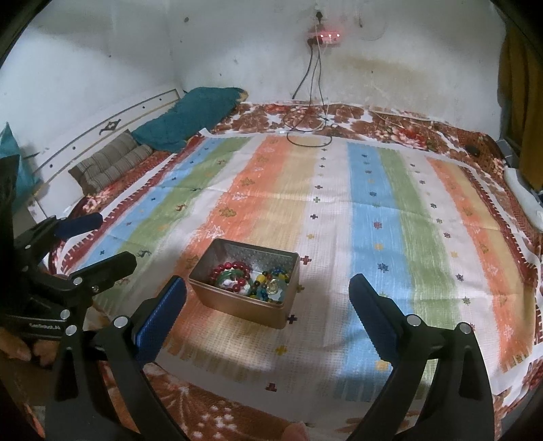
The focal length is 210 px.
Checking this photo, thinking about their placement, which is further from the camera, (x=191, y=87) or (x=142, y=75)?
(x=191, y=87)

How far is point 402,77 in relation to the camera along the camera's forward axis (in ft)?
2.332

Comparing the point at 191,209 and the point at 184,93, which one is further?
the point at 184,93

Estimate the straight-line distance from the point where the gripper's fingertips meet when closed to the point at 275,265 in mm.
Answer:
194

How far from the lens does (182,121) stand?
0.850 m

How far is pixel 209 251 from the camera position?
317 millimetres

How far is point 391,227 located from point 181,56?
4.951 ft

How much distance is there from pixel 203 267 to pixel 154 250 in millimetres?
171

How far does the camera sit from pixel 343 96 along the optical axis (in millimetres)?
913

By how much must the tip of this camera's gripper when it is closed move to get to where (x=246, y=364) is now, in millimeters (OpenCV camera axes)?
(-32, 147, 94)

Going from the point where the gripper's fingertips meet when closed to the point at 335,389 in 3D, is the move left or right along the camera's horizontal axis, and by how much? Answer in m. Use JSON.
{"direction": "right", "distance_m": 0.078}

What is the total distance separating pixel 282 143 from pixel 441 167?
62.7cm

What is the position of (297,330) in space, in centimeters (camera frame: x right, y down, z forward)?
(3.7, 15.1, 26.1)

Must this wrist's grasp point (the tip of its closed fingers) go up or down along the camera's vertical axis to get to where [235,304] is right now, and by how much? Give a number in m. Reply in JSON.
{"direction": "down", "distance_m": 0.071}

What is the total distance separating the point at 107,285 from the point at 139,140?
100.9cm

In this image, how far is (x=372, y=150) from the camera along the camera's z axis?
0.673 m

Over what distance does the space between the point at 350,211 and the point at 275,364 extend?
0.345 m

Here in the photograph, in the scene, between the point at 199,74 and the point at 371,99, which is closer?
the point at 371,99

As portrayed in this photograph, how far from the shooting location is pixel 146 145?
81.6cm

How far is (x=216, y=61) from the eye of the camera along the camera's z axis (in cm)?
95.9

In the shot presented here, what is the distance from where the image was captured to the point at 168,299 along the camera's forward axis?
88mm

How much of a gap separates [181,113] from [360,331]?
1084 millimetres

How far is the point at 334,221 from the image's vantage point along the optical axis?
0.422 metres

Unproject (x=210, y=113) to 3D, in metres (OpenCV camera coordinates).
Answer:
(-0.305, -0.557, 0.933)

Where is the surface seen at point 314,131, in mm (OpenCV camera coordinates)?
(186, -382, 812)

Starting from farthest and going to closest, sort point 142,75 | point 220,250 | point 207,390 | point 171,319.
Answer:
1. point 142,75
2. point 220,250
3. point 207,390
4. point 171,319

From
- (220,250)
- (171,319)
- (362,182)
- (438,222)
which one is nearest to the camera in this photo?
(171,319)
